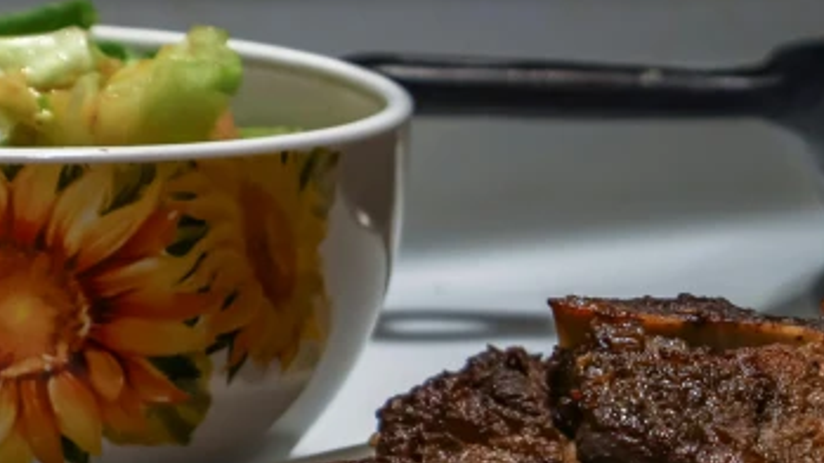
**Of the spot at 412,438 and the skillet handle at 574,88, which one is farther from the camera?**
The skillet handle at 574,88.

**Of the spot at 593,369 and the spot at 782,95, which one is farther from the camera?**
The spot at 782,95.

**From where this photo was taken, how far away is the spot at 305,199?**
Roughly 66.2 cm.

